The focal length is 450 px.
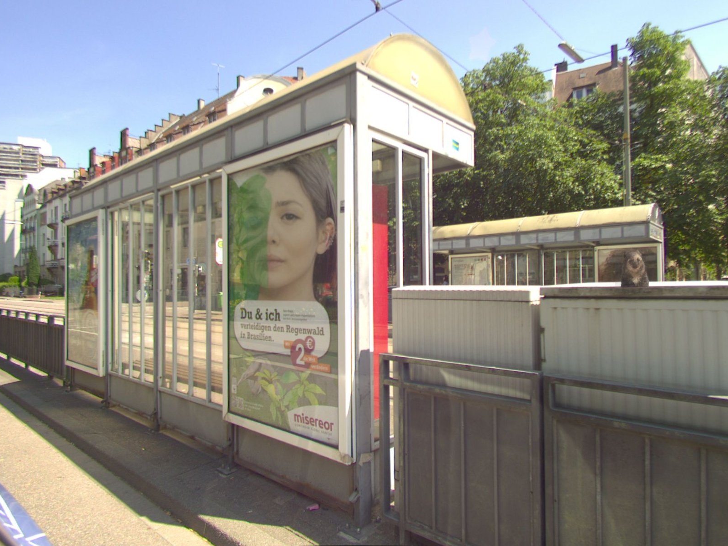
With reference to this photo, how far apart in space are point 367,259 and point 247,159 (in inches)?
47.9

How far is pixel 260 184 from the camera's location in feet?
10.1

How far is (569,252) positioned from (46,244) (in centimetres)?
8972

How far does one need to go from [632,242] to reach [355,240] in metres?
9.68

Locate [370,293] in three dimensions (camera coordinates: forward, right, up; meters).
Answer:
(2.59, 0.03, -0.11)

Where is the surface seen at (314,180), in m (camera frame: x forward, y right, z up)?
(2.72, -0.30, 0.54)

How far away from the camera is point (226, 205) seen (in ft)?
11.0

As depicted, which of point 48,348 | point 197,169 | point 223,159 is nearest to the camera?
point 223,159

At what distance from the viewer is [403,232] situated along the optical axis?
285 cm

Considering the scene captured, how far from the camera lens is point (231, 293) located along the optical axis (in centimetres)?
330

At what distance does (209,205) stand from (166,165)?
0.82 metres

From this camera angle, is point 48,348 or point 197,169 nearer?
point 197,169

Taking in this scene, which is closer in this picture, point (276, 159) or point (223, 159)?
point (276, 159)

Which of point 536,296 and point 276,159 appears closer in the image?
point 536,296

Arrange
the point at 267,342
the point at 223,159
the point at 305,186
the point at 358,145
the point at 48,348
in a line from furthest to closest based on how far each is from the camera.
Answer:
the point at 267,342
the point at 48,348
the point at 223,159
the point at 305,186
the point at 358,145

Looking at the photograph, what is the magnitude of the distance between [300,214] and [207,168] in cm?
130

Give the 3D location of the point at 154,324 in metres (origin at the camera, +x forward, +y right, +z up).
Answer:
(4.22, -1.96, -0.46)

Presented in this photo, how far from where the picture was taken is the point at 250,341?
12053 mm

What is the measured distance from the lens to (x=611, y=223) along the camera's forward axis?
9.22m

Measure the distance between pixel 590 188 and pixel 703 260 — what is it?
8.32 metres

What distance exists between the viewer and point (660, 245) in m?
9.72

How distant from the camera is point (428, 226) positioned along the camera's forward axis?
297 centimetres

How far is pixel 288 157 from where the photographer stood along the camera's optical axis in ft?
9.50
